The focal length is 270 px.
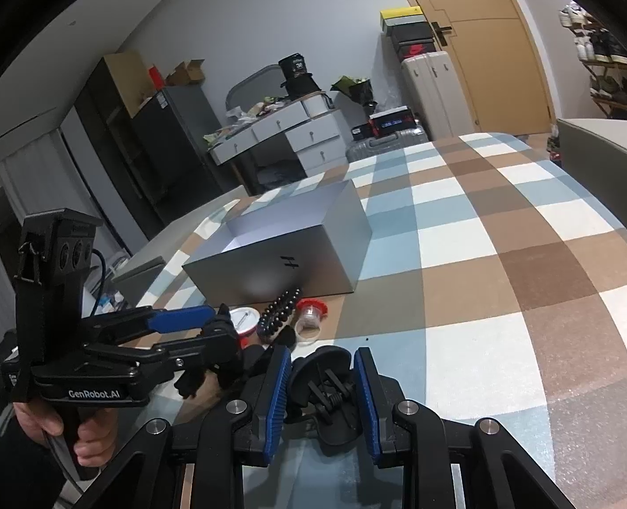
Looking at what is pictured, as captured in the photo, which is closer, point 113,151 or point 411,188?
point 411,188

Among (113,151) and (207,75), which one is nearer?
(207,75)

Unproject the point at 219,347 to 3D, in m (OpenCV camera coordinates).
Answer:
(-0.058, 0.056, 0.153)

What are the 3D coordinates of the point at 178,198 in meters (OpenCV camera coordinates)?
(-1.209, -0.527, 2.221)

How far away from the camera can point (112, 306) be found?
909 millimetres

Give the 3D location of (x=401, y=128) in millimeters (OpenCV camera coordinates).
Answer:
(467, -697, 1314)

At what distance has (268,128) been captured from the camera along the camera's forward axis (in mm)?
1694

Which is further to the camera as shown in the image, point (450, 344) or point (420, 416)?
point (450, 344)

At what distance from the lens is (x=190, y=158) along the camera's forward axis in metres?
1.93

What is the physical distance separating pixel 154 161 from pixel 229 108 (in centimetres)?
80.5

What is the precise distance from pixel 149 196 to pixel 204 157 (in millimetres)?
879

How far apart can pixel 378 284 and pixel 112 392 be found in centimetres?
20.0

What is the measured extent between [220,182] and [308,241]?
2076 millimetres

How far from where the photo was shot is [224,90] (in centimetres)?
201.2

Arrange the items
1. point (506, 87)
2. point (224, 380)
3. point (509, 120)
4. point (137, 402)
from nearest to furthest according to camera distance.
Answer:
point (137, 402) → point (224, 380) → point (506, 87) → point (509, 120)

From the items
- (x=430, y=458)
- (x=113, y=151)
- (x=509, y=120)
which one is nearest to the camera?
(x=430, y=458)

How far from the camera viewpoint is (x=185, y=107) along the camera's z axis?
181.4cm

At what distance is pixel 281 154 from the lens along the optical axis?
221.8 cm

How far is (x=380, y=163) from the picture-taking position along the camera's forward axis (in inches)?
20.50

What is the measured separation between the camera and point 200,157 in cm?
191.6

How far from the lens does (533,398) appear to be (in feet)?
0.28

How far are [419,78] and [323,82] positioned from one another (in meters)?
0.85

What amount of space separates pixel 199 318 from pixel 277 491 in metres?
0.15
